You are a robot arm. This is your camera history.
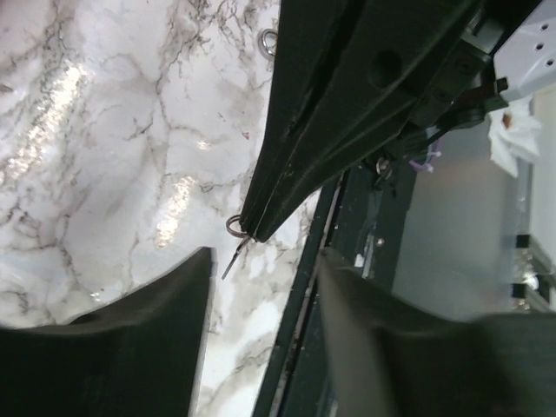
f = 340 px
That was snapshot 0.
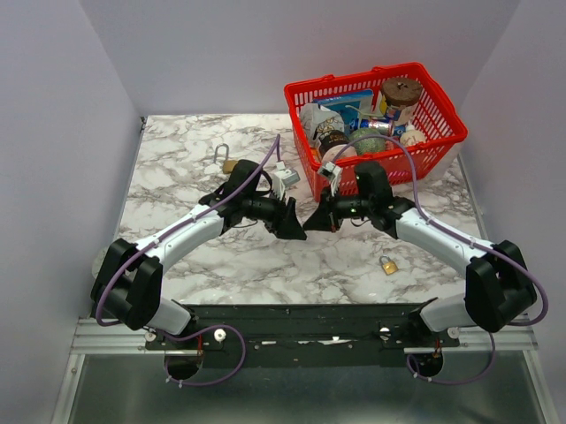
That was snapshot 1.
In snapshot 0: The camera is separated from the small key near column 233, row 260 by 306 millimeters.
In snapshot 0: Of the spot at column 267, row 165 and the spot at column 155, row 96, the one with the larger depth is the spot at column 155, row 96.
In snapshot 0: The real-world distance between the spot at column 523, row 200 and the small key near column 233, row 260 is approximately 769 millimeters.
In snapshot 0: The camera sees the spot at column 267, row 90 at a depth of 352 millimeters.
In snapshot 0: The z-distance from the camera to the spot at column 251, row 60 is 344 millimeters.
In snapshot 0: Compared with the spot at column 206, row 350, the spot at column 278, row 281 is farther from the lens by 53 millimeters.
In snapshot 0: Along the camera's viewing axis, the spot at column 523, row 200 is 778 millimeters out.
